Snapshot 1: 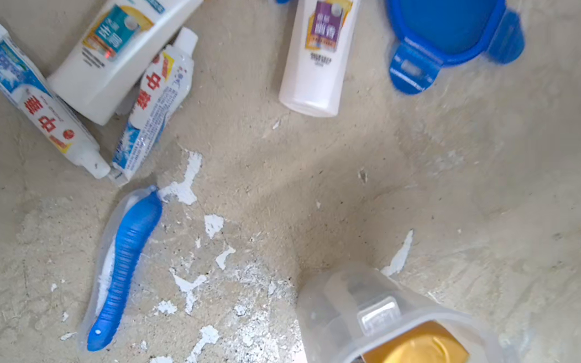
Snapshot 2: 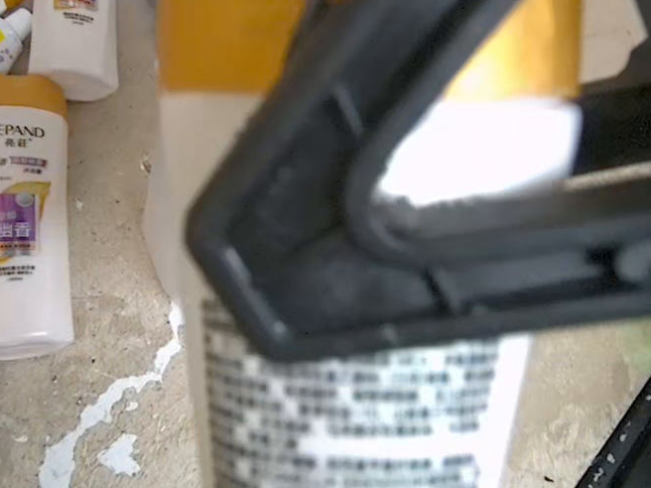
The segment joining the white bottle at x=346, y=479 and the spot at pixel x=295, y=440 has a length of 0.6 cm.
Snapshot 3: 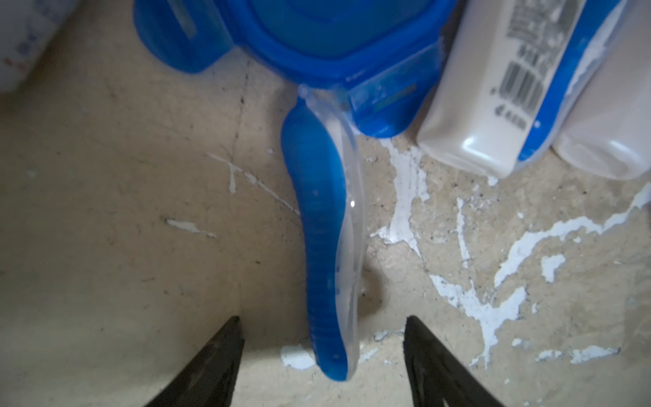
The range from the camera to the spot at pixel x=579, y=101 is 9.1 cm.
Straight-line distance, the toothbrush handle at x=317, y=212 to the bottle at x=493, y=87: 6.5 cm.
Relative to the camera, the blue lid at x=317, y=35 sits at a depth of 7.1 cm.
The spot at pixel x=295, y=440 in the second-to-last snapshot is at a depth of 6.2 cm.
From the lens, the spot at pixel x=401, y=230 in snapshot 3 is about 10.3 cm away.
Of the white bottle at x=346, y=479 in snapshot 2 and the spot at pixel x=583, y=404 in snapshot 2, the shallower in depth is the white bottle at x=346, y=479 in snapshot 2.
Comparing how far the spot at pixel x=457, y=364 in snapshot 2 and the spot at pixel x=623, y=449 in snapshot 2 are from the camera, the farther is the spot at pixel x=623, y=449 in snapshot 2.
